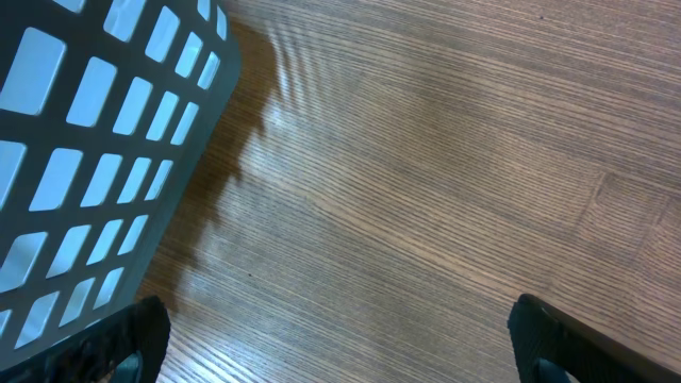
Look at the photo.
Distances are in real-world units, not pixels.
A straight line from the spot at pixel (151, 236) to the spot at pixel (238, 242) would be 6 centimetres long.
The spot at pixel (139, 265) lies at roughly 24 centimetres from the camera.
Looking through the camera, the spot at pixel (83, 272) is about 17 centimetres away.
Measured from the camera, the spot at pixel (268, 21) is 25 centimetres away.
The distance separating the spot at pixel (83, 272) and the spot at pixel (268, 21) is roughly 20 centimetres.
